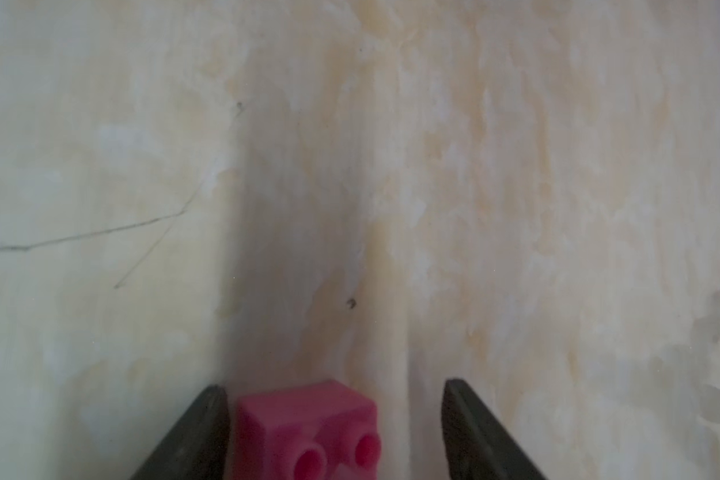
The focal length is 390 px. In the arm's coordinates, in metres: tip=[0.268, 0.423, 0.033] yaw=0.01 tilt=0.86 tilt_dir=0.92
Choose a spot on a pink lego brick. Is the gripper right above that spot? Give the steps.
Pink lego brick: pixel (310, 458)
Where the gripper would land: (336, 407)
Offset right in the image ≈ -0.009 m
Offset up in the image ≈ -0.007 m
Image right, in the arm's axes = (cos(yaw), sin(yaw)) = (cos(0.01), sin(0.01)) = (1.000, 0.010)
Image up, in the arm's axes = (-sin(yaw), cos(yaw)) = (-0.010, 1.000)
Move = offset right × image right + offset up × image up = -0.009 × (1.000, 0.010) + (-0.007) × (-0.010, 1.000) = (-0.009, -0.007) m
Goal = tip + move = (0.268, 0.423) + (-0.009, -0.007) = (0.259, 0.416) m
Length of the move = √((-0.009)² + (-0.007)²) = 0.011 m
Lined up (within 0.02 m)? 0.011 < 0.02, so yes
